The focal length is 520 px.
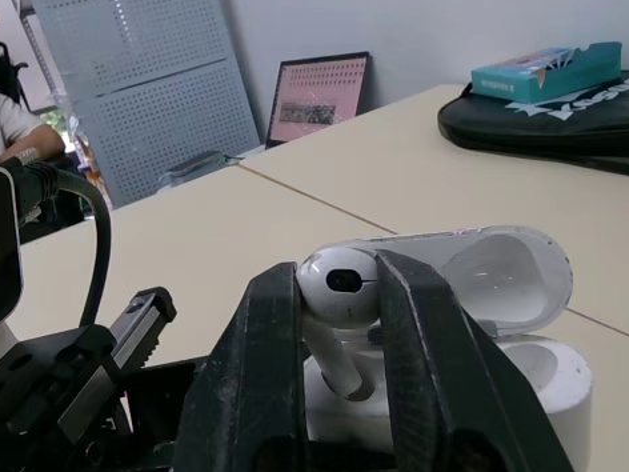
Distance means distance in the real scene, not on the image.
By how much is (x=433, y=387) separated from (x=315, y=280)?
0.03m

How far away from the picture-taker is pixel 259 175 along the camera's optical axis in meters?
0.66

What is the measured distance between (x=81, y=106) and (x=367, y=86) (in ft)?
2.29

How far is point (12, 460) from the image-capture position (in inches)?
4.12

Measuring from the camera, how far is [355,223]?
0.47 meters

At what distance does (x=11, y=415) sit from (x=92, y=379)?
0.075 ft

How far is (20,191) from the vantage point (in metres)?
0.13

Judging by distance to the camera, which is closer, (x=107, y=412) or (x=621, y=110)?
(x=107, y=412)

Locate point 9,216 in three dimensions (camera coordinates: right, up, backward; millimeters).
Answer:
(-70, 4, -116)

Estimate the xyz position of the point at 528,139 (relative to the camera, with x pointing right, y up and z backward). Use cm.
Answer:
(21.0, 9.5, -51.6)

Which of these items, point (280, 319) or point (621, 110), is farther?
point (621, 110)

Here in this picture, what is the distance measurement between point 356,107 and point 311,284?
926 mm

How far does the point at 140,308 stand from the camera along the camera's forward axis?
16.4cm

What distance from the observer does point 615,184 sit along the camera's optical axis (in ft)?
1.46

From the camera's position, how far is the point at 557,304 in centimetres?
10.2

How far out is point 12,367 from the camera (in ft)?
0.41

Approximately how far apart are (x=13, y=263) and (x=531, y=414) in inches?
4.39

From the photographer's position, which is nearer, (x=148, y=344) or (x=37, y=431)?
(x=37, y=431)

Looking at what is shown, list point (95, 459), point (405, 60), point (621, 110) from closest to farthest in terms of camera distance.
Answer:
point (95, 459)
point (621, 110)
point (405, 60)

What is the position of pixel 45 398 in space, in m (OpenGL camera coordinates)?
(-0.061, -0.037, -0.116)

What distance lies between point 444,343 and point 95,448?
0.10m

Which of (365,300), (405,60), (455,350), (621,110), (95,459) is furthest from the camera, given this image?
(405,60)

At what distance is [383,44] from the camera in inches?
35.99
